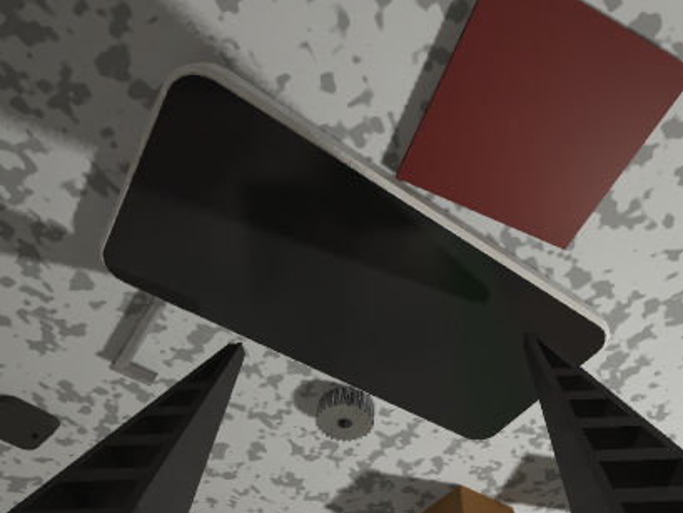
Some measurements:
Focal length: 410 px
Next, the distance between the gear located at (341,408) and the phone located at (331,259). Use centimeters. approx. 6.6 centimeters
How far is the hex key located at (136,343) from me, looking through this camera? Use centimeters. approx. 15.9 centimeters
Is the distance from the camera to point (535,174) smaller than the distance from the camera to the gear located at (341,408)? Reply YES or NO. YES
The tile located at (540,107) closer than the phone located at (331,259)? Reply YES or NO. YES
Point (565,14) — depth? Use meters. approx. 0.086 meters
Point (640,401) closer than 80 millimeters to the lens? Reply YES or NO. NO
